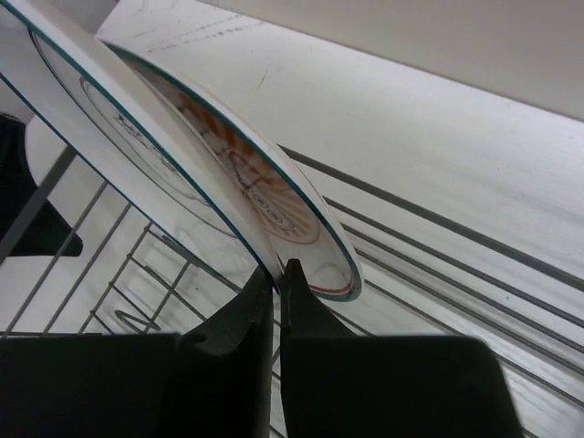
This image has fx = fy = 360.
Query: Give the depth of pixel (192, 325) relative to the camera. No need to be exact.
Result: Close to 0.32m.
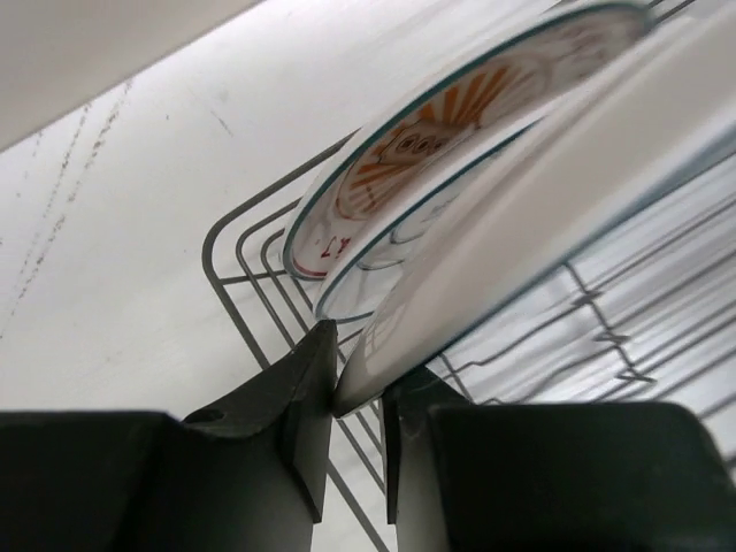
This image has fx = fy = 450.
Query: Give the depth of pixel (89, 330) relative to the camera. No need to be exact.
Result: Close to 0.34m.
